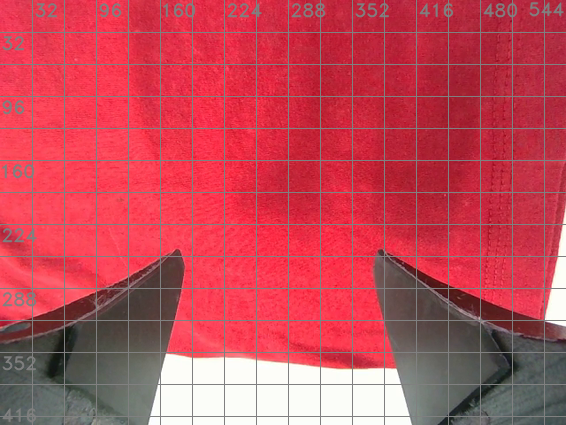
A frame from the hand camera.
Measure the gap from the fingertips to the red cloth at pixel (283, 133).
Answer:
My estimate: 56 mm.
